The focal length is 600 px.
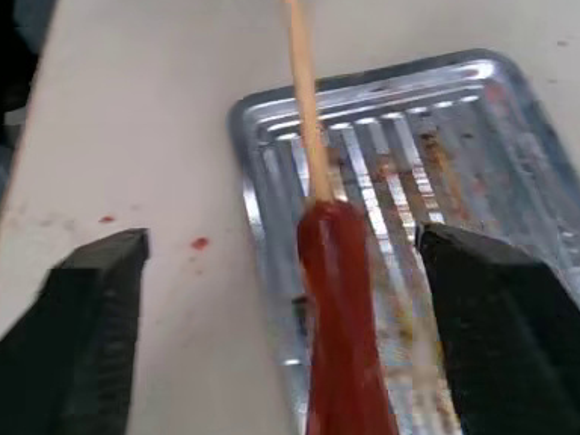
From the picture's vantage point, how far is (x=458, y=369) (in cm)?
9.0

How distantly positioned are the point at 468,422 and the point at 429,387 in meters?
0.163

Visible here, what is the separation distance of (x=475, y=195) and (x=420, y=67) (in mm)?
72

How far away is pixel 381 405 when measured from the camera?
4.43 inches

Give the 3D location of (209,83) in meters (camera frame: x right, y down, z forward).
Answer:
(-0.042, -0.070, 0.307)

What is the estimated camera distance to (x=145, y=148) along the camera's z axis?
0.951ft

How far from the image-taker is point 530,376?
0.068 m

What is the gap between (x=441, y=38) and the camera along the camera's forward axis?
1.046ft

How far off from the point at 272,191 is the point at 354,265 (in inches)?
5.98

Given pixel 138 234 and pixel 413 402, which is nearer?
pixel 138 234

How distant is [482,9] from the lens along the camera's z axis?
327mm

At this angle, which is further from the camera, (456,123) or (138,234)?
(456,123)

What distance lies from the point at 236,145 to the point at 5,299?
124 millimetres

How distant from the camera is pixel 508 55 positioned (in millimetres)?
313

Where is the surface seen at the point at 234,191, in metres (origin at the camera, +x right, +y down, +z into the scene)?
(-0.026, -0.013, 0.280)

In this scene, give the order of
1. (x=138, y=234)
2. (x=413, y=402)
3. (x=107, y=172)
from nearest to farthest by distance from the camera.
(x=138, y=234) < (x=413, y=402) < (x=107, y=172)

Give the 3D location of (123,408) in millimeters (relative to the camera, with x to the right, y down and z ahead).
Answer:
(-23, 26, 81)

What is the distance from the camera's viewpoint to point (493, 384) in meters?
0.077

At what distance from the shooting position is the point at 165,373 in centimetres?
24.6

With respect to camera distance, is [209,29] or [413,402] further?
[209,29]

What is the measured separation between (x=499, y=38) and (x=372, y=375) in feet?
0.842

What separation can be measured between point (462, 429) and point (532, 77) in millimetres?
260

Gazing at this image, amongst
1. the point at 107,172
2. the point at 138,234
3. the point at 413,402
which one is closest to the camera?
the point at 138,234
